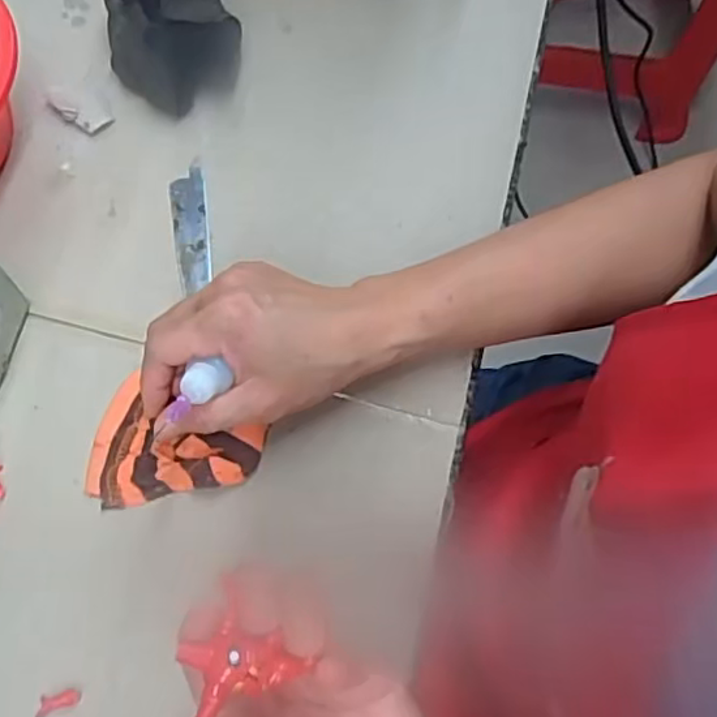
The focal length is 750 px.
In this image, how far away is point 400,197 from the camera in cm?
47.6

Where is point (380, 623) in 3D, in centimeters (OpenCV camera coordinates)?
(0.6, 13.2, 37.8)

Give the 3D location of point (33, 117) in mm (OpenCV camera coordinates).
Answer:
(-205, -149, 441)

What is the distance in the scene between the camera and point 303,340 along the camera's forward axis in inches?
13.77

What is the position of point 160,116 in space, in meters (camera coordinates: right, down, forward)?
(-0.128, -0.151, 0.458)

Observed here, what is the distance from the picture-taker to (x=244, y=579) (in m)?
0.376

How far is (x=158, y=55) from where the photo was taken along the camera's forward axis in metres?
0.447

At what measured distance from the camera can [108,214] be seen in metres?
0.432

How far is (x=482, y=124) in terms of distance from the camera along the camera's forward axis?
48.3 cm

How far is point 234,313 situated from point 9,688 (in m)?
0.213

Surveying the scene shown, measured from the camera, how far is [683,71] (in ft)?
3.972

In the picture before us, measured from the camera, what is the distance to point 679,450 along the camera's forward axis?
236 millimetres

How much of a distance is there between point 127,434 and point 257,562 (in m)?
0.094

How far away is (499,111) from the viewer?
0.486 metres
